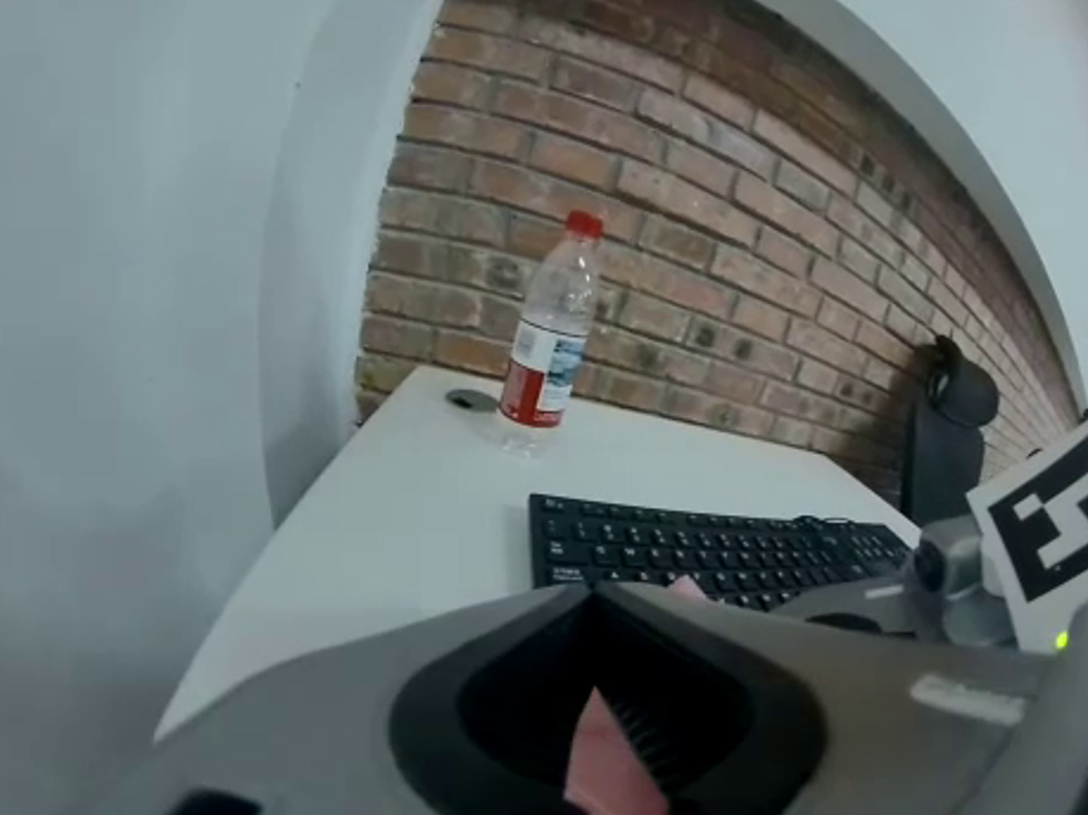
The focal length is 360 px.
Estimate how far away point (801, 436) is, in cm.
66.3
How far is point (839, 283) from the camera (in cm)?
55.3
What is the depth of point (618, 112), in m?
0.405
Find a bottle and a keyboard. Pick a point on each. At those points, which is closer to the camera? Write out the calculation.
Bottle: at (547, 352), depth ≈ 30.0 cm
Keyboard: at (716, 545), depth ≈ 24.1 cm
Compare the depths: 24.1 < 30.0
Closer to the camera: keyboard
